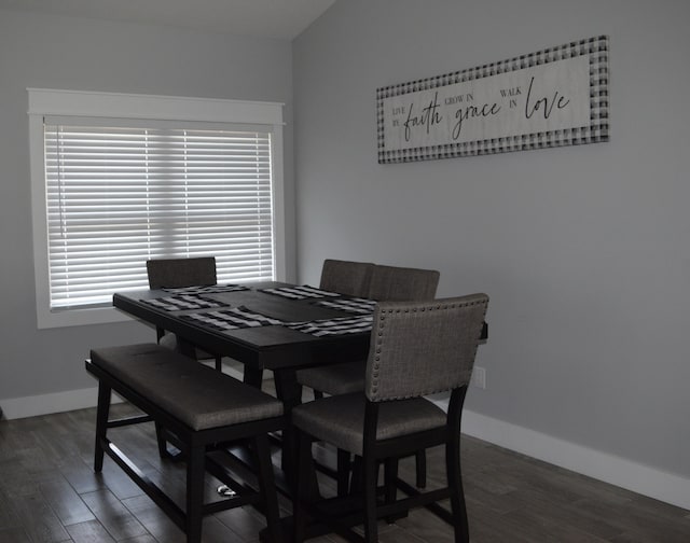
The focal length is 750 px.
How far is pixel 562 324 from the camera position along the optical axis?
360cm

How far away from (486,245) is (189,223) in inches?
87.4

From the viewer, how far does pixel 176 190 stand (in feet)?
16.9

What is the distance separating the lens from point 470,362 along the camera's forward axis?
264 cm

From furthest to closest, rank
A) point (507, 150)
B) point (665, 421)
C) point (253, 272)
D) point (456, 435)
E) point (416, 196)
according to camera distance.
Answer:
point (253, 272), point (416, 196), point (507, 150), point (665, 421), point (456, 435)

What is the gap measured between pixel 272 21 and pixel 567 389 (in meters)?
3.17

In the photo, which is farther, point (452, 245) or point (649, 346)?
point (452, 245)

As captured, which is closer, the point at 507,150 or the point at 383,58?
the point at 507,150

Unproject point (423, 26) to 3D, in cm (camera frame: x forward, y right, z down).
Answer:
(431, 45, -141)

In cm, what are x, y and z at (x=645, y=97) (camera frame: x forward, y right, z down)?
(316, 126, -73)

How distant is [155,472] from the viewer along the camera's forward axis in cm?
363

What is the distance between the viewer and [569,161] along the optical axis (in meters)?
3.50

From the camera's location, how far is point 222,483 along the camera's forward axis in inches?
135

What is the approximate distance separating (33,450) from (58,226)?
4.77 feet

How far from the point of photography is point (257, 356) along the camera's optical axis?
8.05 ft

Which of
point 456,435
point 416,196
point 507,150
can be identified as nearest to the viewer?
point 456,435

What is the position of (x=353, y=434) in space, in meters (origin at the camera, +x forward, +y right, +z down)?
(2.51, 0.03, 0.55)

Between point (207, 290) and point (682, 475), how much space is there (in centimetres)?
240

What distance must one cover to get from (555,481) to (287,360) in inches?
64.6

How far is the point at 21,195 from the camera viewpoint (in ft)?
15.0

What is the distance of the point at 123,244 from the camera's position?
497 cm

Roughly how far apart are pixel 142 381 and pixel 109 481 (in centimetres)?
71

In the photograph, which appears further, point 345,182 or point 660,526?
point 345,182
